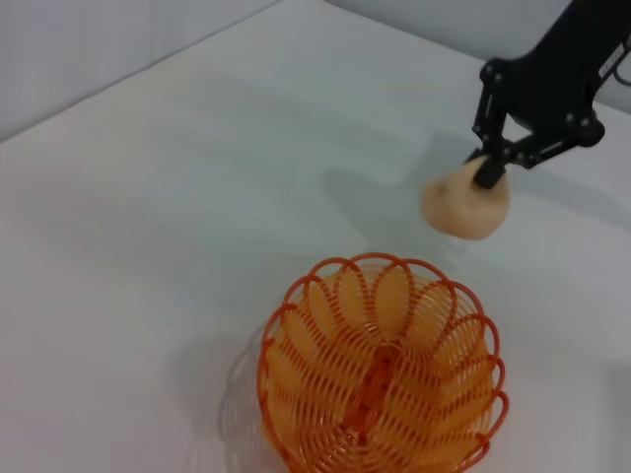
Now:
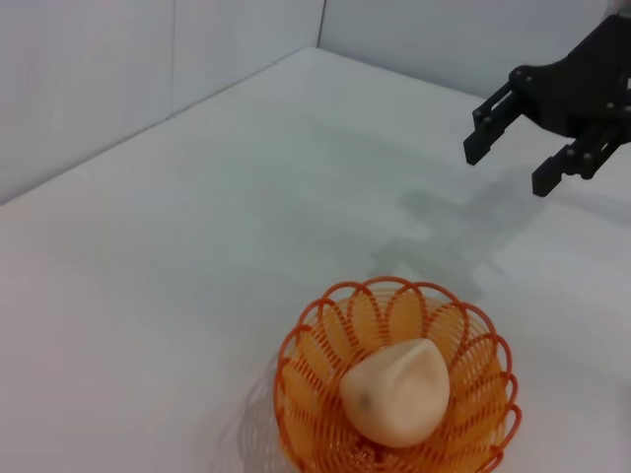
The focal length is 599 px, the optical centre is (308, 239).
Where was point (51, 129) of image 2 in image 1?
[21, 79]
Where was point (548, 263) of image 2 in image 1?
[535, 236]
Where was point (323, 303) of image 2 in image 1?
[310, 280]
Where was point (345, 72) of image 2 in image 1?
[335, 22]
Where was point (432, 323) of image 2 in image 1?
[419, 301]
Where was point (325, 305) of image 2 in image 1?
[312, 282]
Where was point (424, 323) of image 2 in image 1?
[411, 300]
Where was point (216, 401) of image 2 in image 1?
[196, 378]
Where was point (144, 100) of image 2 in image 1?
[121, 47]
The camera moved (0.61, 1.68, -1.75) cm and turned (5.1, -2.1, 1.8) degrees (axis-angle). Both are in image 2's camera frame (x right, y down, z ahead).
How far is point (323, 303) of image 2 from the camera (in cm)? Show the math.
Match in image 1: (310, 280)
Lens distortion: small
Without the rotation = (310, 280) rotated by (-5.1, 2.1, -1.8) degrees = (334, 334)
Parallax in y = 334 − 303 = 31 px
Pixels from centre = 334 − 239 = 95 px
Depth = (focal length × move down − pixels from centre × move ahead) / parallax = (599 × 1.68 − 95 × (-1.75)) / 31 = (1006.32 − (-166.25)) / 31 = 1172.57 / 31 = 37.8 cm
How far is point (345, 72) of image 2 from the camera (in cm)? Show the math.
Match in image 1: (335, 22)
Lens distortion: small
Without the rotation = (335, 22) rotated by (-5.1, 2.1, -1.8) degrees = (350, 79)
Parallax in y = 79 − 72 = 7 px, too small to triangulate
Depth ≈ 87.4 cm
